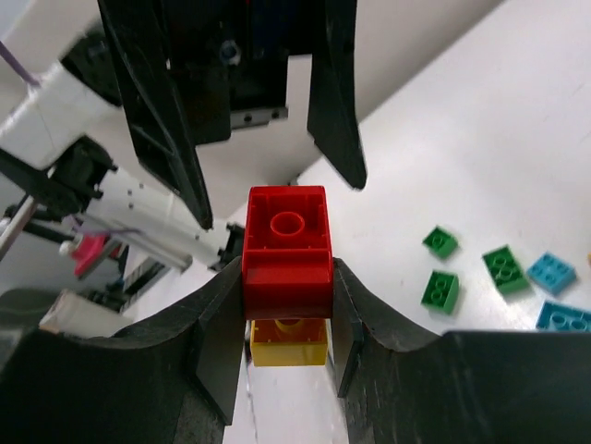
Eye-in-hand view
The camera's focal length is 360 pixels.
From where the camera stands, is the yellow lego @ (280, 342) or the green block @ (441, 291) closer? The yellow lego.
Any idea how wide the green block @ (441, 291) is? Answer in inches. 1.5 inches.
